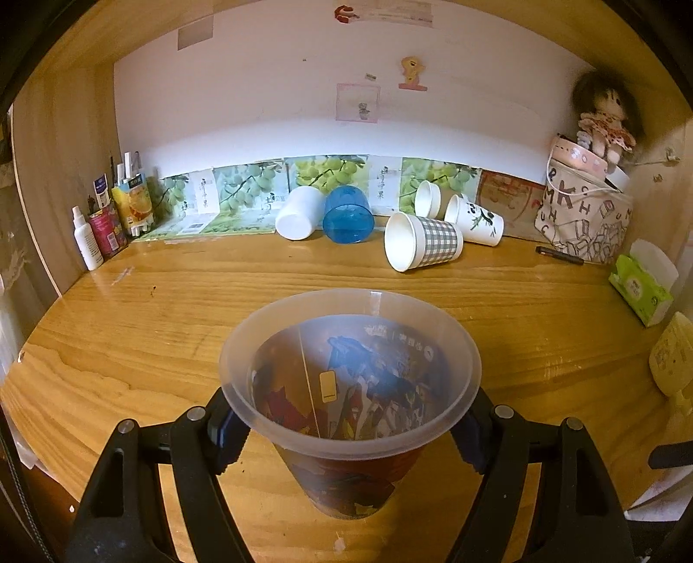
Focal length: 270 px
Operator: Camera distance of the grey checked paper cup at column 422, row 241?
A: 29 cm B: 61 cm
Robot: A
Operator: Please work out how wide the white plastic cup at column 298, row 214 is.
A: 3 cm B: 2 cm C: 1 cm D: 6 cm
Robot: D
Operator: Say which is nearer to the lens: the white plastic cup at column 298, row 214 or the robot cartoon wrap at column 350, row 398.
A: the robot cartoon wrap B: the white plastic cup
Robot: A
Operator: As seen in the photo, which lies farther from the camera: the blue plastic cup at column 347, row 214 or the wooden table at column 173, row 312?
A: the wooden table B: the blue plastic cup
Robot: B
